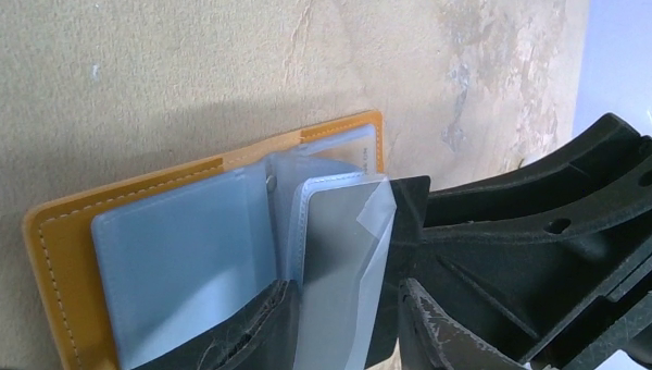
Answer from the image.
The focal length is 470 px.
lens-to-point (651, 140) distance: 17.3 centimeters
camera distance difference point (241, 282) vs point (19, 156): 4.6 centimeters
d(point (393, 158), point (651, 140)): 12.0 centimeters
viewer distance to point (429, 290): 17.9 centimeters
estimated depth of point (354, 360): 17.4 centimeters
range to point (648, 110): 53.3 centimeters
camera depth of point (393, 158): 25.0 centimeters
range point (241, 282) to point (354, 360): 5.3 centimeters
